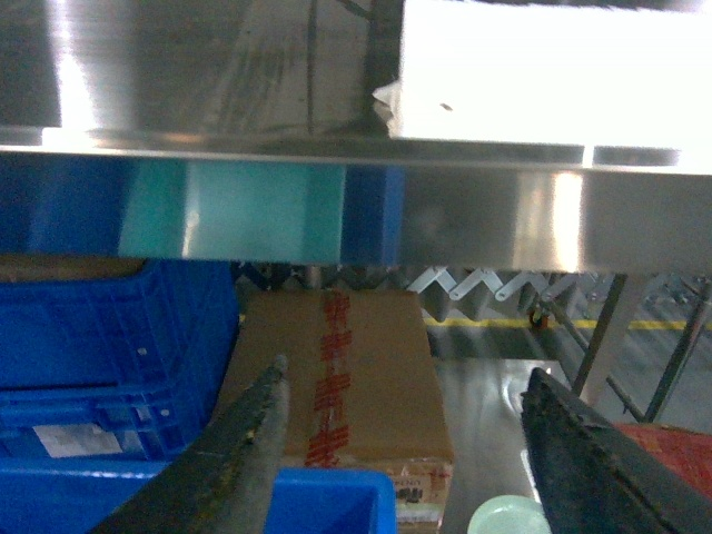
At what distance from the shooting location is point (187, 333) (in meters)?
0.612

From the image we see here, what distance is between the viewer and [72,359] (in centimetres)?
52.2

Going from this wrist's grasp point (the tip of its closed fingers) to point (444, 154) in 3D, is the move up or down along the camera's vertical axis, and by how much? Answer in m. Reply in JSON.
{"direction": "up", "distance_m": 0.090}

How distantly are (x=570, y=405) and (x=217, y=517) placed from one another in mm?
63

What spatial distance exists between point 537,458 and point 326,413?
658 mm

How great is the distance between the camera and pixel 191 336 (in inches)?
24.59

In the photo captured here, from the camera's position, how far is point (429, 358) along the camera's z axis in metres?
0.819

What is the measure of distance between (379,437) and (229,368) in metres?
0.305

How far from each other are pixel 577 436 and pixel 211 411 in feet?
2.354

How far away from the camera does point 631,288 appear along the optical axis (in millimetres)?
775

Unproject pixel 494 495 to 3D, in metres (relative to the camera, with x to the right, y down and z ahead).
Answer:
(0.230, 0.389, 0.783)

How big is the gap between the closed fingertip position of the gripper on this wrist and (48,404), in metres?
0.617

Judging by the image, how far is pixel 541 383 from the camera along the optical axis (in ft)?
0.292

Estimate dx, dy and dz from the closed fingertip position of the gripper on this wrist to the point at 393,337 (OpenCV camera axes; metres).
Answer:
(0.050, 0.101, 0.786)

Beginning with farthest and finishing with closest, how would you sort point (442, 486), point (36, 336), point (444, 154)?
point (442, 486), point (36, 336), point (444, 154)

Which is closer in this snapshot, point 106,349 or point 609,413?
point 106,349

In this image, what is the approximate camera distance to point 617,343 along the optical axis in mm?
808

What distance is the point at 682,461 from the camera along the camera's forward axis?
886 mm

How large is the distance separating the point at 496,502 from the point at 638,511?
79.5cm

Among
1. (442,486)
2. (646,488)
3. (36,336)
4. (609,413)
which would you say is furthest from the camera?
(609,413)

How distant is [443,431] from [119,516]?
2.261 feet

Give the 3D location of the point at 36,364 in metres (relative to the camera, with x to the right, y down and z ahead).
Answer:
(-0.383, 0.105, 0.520)

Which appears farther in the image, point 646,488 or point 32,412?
point 32,412

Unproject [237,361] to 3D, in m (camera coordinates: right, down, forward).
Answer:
(-0.232, 0.158, 0.820)

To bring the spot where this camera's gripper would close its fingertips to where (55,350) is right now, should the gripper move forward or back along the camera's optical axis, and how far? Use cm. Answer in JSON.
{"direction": "forward", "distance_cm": 41.1}

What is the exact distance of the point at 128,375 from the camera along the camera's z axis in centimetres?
54.1
